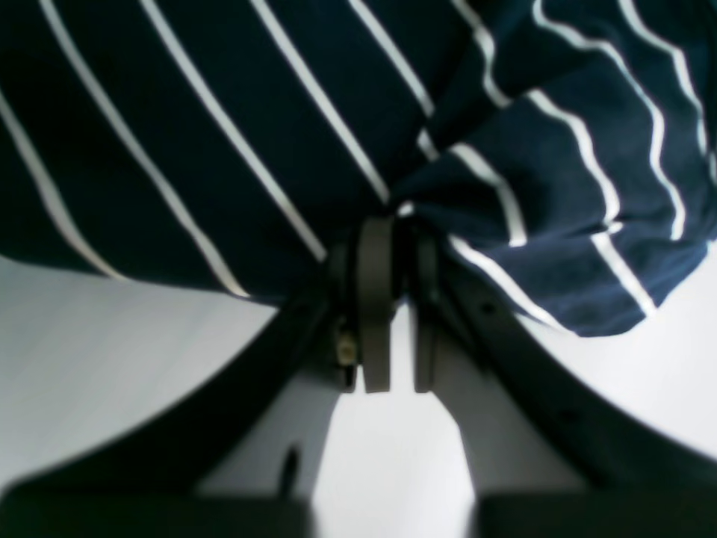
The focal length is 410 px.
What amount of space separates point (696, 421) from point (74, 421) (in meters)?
0.24

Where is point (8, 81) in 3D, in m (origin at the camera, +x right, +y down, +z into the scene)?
(-0.105, -0.057, 0.132)

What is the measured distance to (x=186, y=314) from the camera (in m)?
0.15

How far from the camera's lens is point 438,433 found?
152mm

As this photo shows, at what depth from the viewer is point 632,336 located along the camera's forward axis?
14.6cm

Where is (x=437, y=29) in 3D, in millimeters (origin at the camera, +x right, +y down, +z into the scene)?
(25, -75, 127)

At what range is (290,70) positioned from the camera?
5.06 inches

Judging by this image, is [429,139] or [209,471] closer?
[209,471]

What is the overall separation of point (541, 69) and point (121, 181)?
0.445 ft

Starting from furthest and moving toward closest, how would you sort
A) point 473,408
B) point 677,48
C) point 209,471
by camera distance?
point 677,48, point 473,408, point 209,471

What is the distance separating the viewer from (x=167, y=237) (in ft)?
0.44

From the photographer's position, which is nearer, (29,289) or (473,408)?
(473,408)

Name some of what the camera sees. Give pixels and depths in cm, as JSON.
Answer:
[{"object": "t-shirt", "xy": [216, 135], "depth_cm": 13.2}]

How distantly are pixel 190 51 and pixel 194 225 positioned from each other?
0.172ft

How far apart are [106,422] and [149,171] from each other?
0.09m

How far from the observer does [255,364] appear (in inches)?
2.73

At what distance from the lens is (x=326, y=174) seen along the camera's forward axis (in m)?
0.13

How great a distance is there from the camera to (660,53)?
0.12 m
